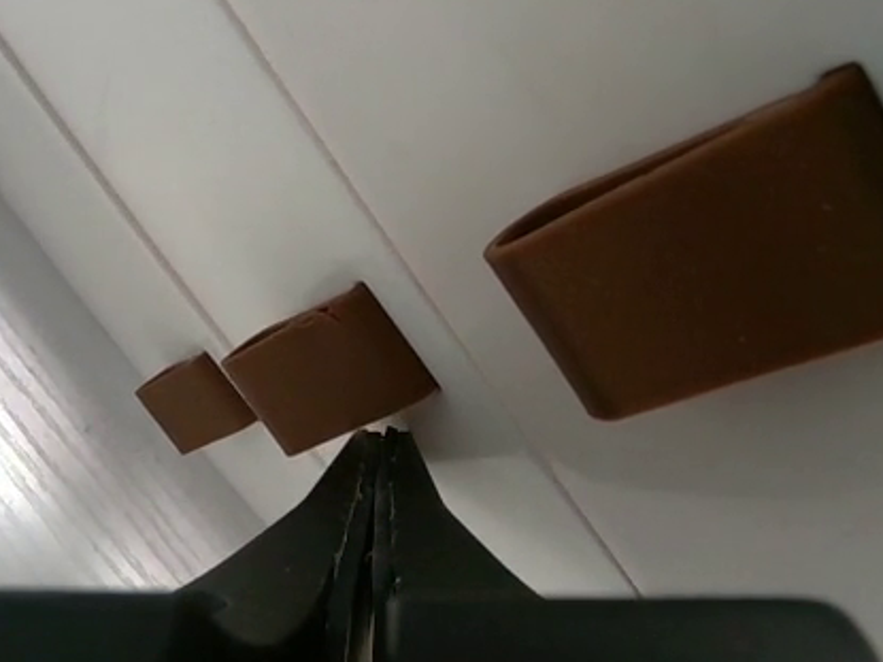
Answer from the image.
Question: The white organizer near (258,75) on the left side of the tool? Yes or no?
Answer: Yes

